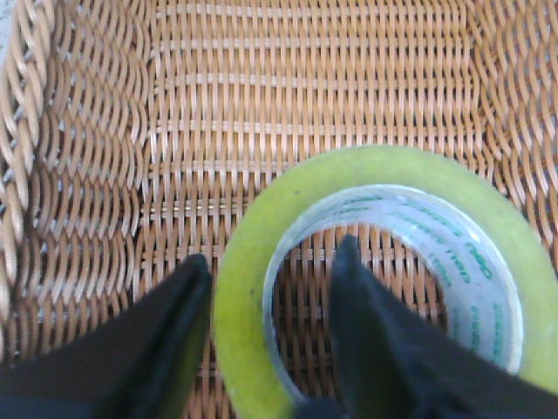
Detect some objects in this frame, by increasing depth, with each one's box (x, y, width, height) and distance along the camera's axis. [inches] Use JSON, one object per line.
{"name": "green tape roll", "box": [214, 146, 344, 273], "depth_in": 5.8}
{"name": "brown wicker basket", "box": [0, 0, 558, 397], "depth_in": 7.8}

